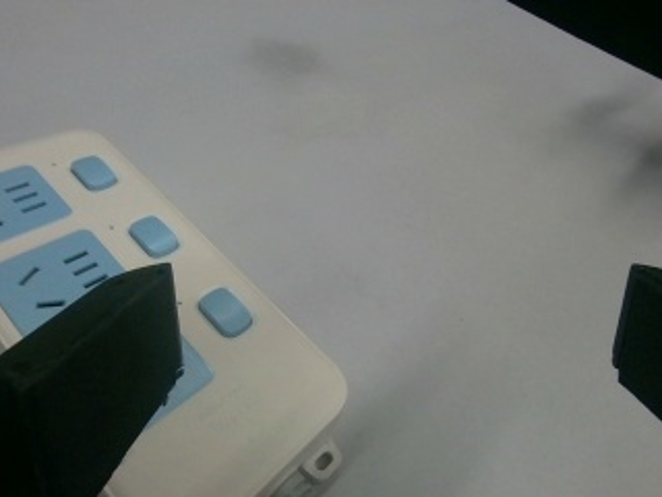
Suppose a toy car drives from the power strip straight to the photo's left side. Does it have to cross the middle of the photo?
Answer:
no
If one person said the small blue button at pixel (222, 309) is left of the blue switch button at pixel (89, 168) and another said the blue switch button at pixel (89, 168) is left of the small blue button at pixel (222, 309), which claim would be wrong, the second claim or the first claim?
Answer:
the first claim
If the robot must leave behind whichever item appears nearer the top of the photo, which of the small blue button at pixel (222, 309) or the power strip does it take?
Answer:
the small blue button
If the power strip gets towed away from the middle of the image, which side goes first, left or right?
Answer:
left
Would the power strip have a bigger row number than the small blue button at pixel (222, 309) in an image array where row 0 is the top?
Answer:
no
Would it be wrong to deny that the small blue button at pixel (222, 309) is to the right of the blue switch button at pixel (89, 168), from the camera's perspective?
Answer:
yes
